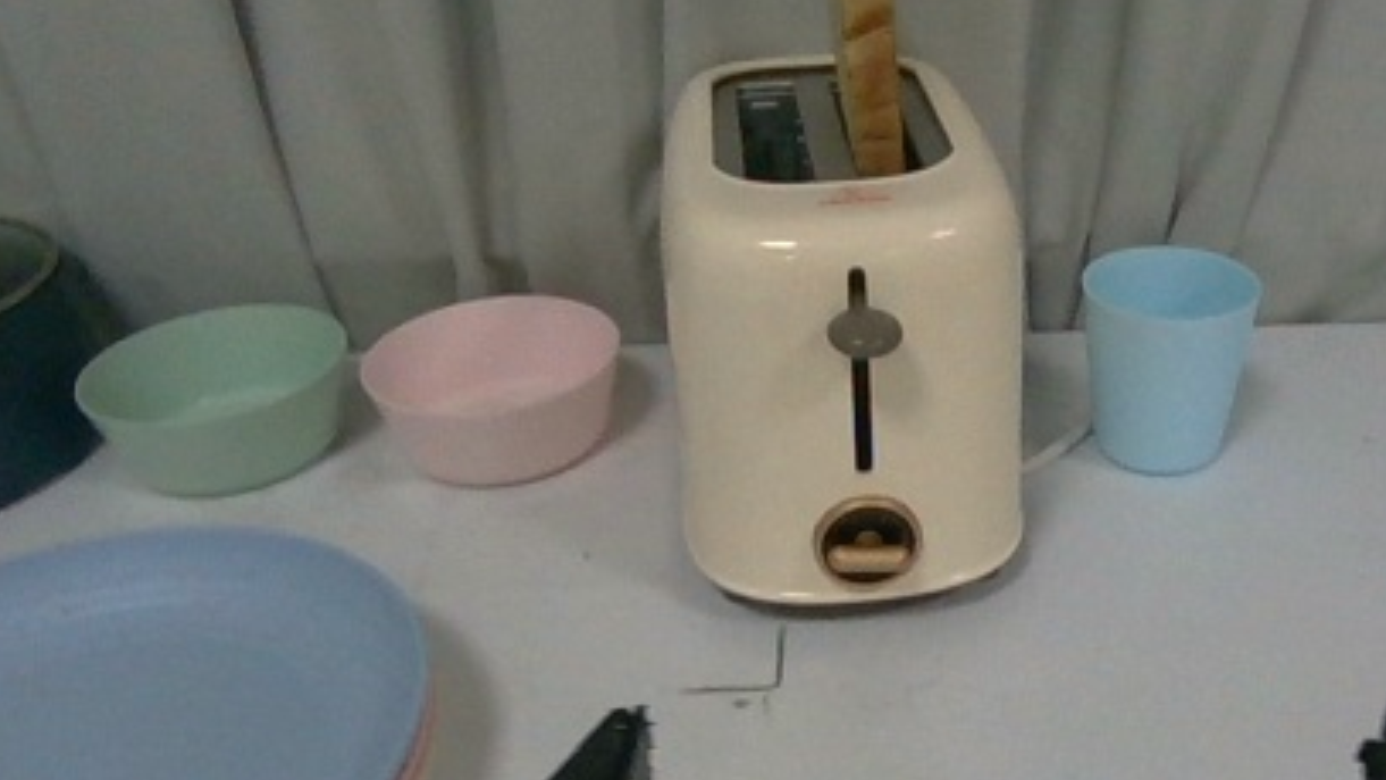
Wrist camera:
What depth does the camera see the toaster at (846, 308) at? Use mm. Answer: 454 millimeters
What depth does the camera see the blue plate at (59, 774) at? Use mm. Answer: 460 millimeters
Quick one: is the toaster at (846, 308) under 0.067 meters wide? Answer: no
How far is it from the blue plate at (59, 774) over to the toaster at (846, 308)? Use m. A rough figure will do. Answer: 0.31 meters
